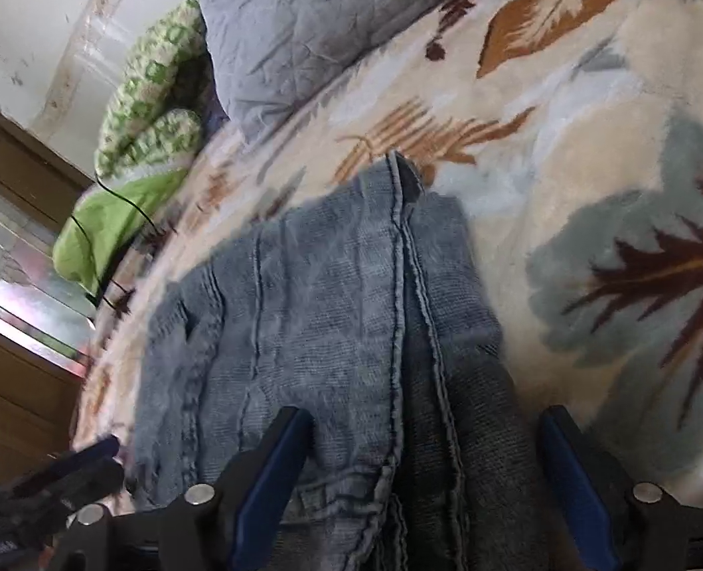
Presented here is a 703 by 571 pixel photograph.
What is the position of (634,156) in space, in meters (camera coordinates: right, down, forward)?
(0.096, -0.047, 0.112)

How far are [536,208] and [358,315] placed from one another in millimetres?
77

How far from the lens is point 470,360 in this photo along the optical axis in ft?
0.378

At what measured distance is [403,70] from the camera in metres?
0.335

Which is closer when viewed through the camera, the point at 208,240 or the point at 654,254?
the point at 654,254

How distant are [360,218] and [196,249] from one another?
0.374m

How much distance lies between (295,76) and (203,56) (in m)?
0.397

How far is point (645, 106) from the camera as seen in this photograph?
0.370ft

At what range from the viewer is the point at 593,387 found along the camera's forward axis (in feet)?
0.329

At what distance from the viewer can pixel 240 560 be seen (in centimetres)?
6.6

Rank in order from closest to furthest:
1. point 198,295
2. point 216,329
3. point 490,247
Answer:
point 490,247 → point 216,329 → point 198,295

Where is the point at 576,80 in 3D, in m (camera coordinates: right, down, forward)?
(0.092, -0.091, 0.140)

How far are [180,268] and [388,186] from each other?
399 millimetres

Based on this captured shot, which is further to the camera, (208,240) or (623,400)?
(208,240)

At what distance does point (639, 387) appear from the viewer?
0.091 m

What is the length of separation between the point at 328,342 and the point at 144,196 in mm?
663

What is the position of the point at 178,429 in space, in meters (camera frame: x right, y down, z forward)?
(-0.077, 0.061, 0.159)

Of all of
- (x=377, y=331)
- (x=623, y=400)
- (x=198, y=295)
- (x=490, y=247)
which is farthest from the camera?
(x=198, y=295)

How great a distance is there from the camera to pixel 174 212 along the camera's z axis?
0.685m

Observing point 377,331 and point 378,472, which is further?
point 377,331

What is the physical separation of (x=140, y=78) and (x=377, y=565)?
80.0 centimetres

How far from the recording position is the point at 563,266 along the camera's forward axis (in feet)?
0.393

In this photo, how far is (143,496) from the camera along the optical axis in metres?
0.173
